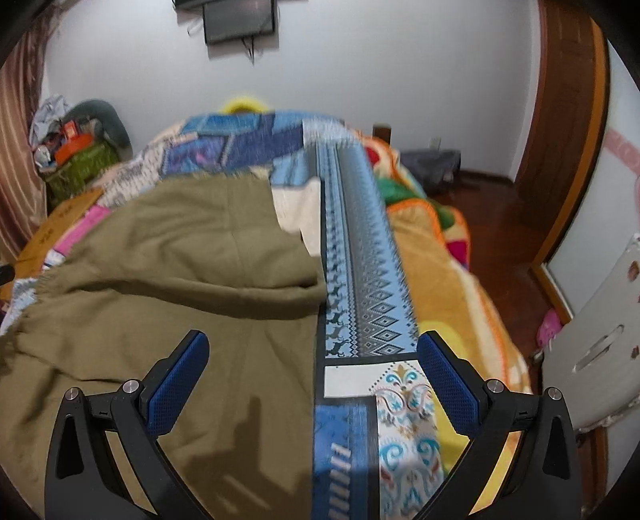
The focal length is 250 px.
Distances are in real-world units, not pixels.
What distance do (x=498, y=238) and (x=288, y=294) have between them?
4.605 feet

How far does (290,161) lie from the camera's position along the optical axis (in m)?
0.451

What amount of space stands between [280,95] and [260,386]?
1499mm

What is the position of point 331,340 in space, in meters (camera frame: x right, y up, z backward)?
(0.016, -0.063, -0.203)

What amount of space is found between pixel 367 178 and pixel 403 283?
19.6 centimetres

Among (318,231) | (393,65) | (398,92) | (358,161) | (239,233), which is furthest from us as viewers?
(398,92)

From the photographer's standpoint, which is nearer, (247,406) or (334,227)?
(247,406)

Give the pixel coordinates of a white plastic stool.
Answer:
[591, 340]

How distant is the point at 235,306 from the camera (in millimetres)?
205

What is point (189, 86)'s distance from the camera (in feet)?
3.456

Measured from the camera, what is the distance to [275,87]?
3.779ft

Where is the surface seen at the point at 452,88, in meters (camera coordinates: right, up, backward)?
(0.918, 1.166, -1.116)

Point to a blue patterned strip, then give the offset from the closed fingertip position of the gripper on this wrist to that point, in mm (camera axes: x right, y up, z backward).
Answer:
[360,280], offset (47, 22, -119)

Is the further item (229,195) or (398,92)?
(398,92)

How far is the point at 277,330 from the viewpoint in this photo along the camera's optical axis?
206mm

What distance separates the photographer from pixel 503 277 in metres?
0.910

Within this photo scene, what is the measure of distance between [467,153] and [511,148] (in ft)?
1.603

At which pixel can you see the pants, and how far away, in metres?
(180, 272), 0.200 metres

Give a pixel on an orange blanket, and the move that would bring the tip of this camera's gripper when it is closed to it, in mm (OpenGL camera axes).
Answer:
(440, 272), offset (138, 29, -117)

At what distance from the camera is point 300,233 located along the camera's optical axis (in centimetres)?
30.2

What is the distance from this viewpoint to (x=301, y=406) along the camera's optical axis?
15.7 cm
